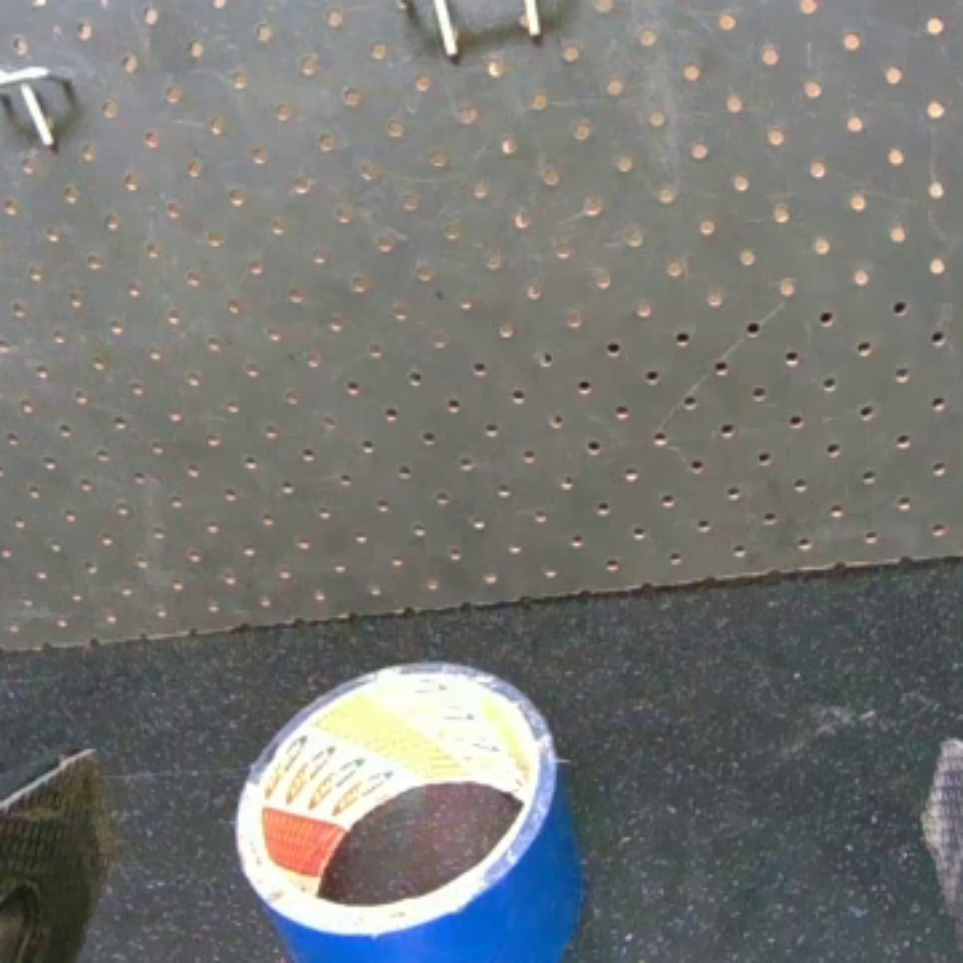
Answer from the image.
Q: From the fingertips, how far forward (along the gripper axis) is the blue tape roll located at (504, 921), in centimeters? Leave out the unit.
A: 6.5
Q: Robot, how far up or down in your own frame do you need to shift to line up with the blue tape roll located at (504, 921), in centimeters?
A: 12.0 down
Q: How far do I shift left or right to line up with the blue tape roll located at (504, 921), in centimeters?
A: 0.5 left
